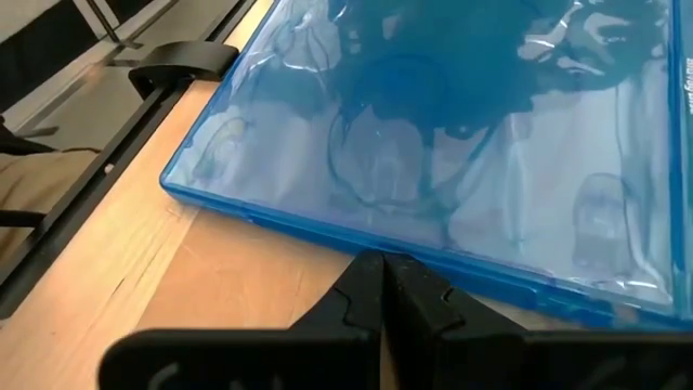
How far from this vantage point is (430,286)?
7.6cm

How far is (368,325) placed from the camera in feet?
0.20

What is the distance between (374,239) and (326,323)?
4.9 centimetres

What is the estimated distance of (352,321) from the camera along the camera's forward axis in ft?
0.20

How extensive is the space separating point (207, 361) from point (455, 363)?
3.6cm

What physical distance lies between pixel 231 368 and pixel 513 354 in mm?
31

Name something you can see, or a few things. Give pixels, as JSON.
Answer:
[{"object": "blue case", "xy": [434, 141]}]

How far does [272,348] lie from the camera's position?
1.42 inches

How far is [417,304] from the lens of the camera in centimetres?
7.0

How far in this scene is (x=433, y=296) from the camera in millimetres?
71

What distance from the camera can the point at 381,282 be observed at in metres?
0.08

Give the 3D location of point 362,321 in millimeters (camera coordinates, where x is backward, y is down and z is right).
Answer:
(-61, 22, 2)

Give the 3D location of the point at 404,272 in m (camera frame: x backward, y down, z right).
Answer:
(-0.085, 0.018, 0.013)

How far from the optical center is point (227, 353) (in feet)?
0.12
